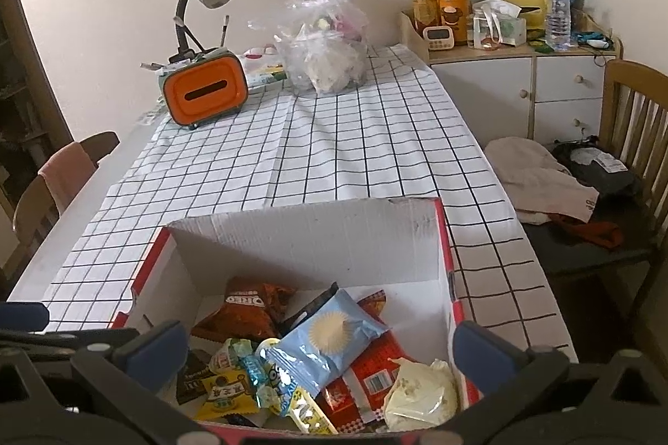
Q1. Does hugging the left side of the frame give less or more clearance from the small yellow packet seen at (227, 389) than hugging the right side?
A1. Less.

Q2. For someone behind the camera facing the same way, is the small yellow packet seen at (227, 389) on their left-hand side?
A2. Yes.

